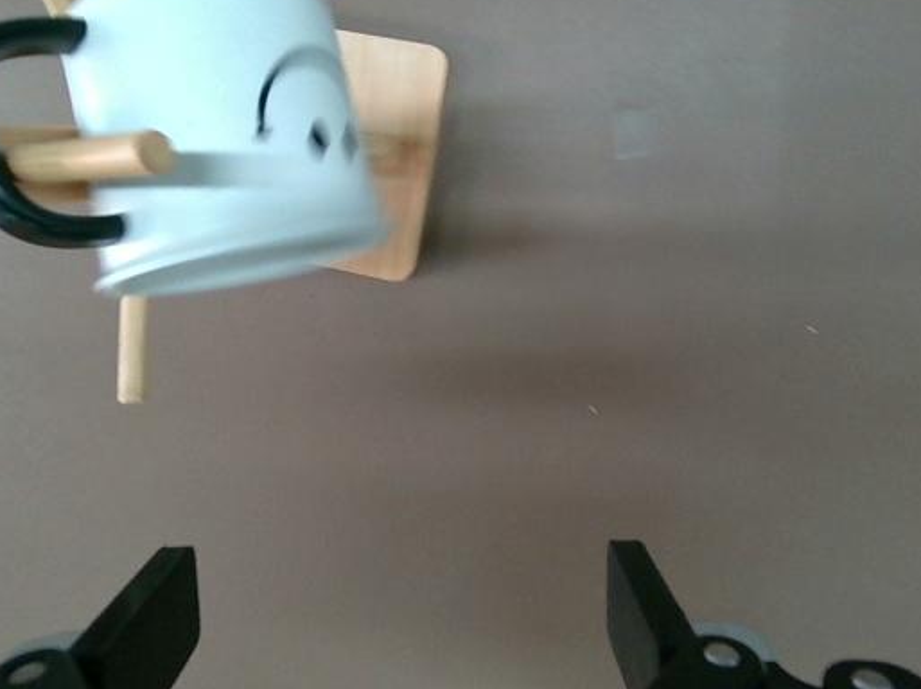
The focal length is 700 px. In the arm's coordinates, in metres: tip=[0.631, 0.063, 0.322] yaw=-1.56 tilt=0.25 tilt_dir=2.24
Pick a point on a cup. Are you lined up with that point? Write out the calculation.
Cup: at (221, 148)
Where the gripper would land: (530, 273)
Offset right in the image ≈ -0.062 m
Offset up in the image ≈ 0.095 m
Image right, in the arm's axes = (cos(yaw), sin(yaw)) = (cos(-1.56), sin(-1.56)) = (0.011, -1.000)
Image up, in the arm's axes = (-sin(yaw), cos(yaw)) = (1.000, 0.011)
Move = offset right × image right + offset up × image up = -0.062 × (0.011, -1.000) + 0.095 × (1.000, 0.011) = (0.094, 0.063) m
New position = tip + move = (0.631, 0.063) + (0.094, 0.063) = (0.725, 0.126) m
Distance to move = √(0.094² + 0.063²) = 0.113 m
Lined up (within 0.02 m)? 0.113 ≥ 0.02, so no
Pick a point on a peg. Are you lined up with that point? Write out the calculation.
Peg: at (96, 156)
Where the gripper would land: (530, 273)
Offset right in the image ≈ -0.072 m
Offset up in the image ≈ 0.094 m
Image right, in the arm's axes = (cos(yaw), sin(yaw)) = (cos(-1.56), sin(-1.56)) = (0.011, -1.000)
Image up, in the arm's axes = (-sin(yaw), cos(yaw)) = (1.000, 0.011)
Move = offset right × image right + offset up × image up = -0.072 × (0.011, -1.000) + 0.094 × (1.000, 0.011) = (0.093, 0.073) m
New position = tip + move = (0.631, 0.063) + (0.093, 0.073) = (0.724, 0.136) m
Distance to move = √(0.093² + 0.073²) = 0.118 m
Lined up (within 0.02 m)? 0.118 ≥ 0.02, so no
